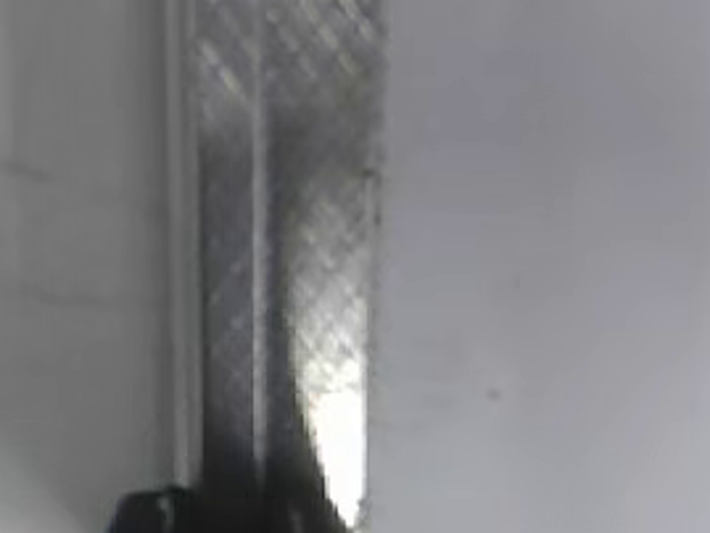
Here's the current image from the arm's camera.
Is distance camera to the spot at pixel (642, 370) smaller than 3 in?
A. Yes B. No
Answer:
B
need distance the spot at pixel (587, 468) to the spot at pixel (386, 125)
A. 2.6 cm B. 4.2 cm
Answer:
B
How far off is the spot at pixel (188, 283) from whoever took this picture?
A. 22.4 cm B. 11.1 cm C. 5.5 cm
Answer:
B
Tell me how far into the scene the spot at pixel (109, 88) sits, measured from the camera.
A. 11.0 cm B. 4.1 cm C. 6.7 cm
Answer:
A
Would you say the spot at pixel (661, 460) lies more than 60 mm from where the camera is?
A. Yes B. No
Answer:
A
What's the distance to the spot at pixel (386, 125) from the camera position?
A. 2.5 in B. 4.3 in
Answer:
B
